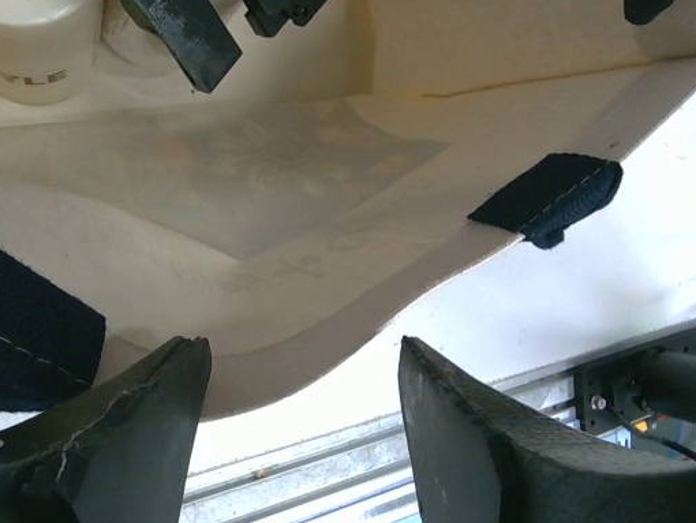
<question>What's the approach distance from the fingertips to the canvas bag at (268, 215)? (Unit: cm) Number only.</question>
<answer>10.8</answer>
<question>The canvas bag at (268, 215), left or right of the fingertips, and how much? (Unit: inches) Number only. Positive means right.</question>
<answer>-0.6</answer>
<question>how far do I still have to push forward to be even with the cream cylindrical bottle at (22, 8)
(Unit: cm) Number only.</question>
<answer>10.9</answer>
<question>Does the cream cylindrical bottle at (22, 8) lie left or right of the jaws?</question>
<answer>left</answer>
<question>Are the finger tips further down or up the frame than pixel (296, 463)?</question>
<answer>up</answer>
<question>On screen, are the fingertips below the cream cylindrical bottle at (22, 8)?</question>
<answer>yes</answer>
